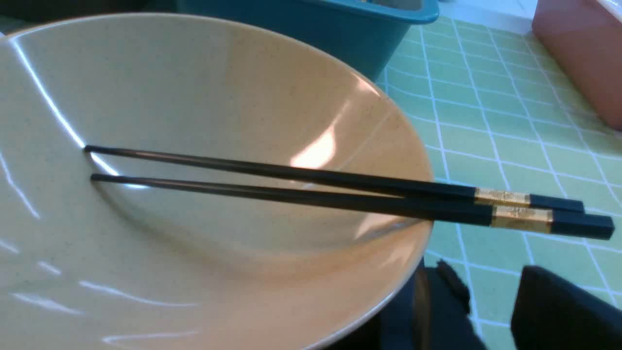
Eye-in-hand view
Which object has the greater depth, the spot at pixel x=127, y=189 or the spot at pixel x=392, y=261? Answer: the spot at pixel x=127, y=189
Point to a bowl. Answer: x=194, y=253
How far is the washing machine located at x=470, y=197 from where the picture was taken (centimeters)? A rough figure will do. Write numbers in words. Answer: not in frame
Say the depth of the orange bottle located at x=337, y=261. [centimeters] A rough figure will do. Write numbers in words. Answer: not in frame
